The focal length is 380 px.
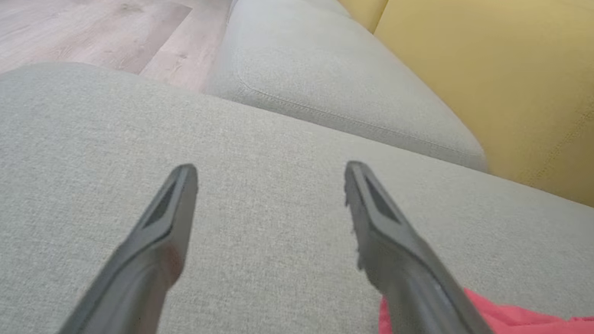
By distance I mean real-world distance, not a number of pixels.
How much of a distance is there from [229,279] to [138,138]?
16.5 centimetres

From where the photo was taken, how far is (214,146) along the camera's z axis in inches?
14.18

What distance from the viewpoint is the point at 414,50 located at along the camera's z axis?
49.76 inches

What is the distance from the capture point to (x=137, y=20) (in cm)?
167.4

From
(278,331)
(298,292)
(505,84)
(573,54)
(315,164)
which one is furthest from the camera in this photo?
(505,84)

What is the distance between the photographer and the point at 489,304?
290 mm

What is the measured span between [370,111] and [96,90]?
47.6 centimetres

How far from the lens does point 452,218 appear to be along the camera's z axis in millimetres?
394

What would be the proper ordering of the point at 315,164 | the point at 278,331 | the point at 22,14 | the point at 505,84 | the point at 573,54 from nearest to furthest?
the point at 278,331, the point at 315,164, the point at 573,54, the point at 505,84, the point at 22,14

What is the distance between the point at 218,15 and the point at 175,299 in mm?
2307

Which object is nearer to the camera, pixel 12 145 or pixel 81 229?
pixel 81 229

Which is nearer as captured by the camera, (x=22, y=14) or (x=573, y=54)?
(x=573, y=54)

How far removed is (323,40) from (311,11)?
41.7 centimetres

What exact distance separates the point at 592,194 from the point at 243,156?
740mm

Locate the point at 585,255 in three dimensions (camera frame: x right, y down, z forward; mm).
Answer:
(317, 97, 434)

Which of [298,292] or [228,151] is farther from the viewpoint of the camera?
[228,151]

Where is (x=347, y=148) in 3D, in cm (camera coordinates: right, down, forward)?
(6.0, -2.2, 46.4)

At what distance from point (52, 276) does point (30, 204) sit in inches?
2.43

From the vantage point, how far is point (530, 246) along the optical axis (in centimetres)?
40.3

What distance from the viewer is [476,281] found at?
1.064 feet

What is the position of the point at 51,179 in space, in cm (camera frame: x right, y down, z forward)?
(-17.7, 1.0, 25.7)

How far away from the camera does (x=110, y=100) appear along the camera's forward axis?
37.6 centimetres

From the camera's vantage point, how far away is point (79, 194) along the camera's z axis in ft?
0.83
